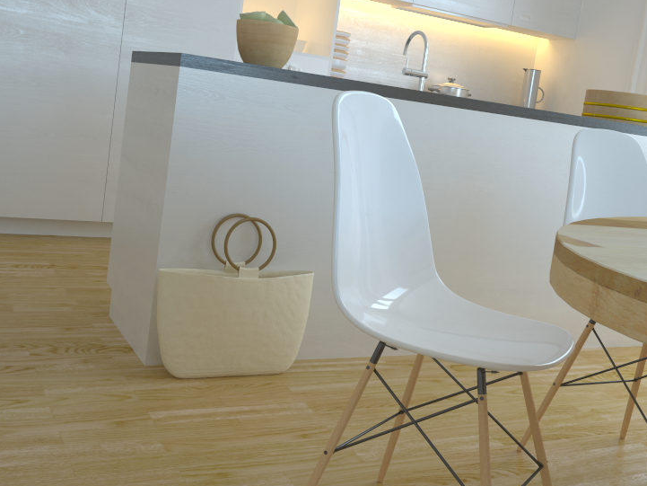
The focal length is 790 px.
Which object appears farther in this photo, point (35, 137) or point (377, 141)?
point (35, 137)

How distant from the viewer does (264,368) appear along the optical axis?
2507 mm

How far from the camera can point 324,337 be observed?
274 cm

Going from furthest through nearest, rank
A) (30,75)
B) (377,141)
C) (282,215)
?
1. (30,75)
2. (282,215)
3. (377,141)

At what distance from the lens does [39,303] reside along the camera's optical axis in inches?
116

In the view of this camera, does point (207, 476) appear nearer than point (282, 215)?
Yes

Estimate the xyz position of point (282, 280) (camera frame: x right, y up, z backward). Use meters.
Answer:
(-0.13, -0.11, -2.47)

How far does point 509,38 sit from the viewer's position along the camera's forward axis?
5745 mm

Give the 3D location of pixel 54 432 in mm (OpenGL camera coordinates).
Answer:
(-642, -450, -1960)

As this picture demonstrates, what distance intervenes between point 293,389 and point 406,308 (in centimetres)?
86

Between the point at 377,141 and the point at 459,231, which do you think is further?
the point at 459,231

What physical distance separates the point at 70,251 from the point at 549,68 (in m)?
3.71

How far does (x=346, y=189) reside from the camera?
1.53 metres

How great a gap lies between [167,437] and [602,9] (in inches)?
178

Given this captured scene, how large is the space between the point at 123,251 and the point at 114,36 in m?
1.61

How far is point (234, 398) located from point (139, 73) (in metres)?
1.17

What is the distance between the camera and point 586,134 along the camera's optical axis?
2.16m

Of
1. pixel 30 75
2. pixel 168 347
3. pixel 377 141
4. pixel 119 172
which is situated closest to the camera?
pixel 377 141

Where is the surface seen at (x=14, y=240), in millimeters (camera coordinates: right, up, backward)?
(-1486, 16, -3890)

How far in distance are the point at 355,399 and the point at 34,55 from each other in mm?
2933

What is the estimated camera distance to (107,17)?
390 centimetres

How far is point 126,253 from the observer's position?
2.73 metres

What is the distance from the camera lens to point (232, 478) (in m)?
1.85
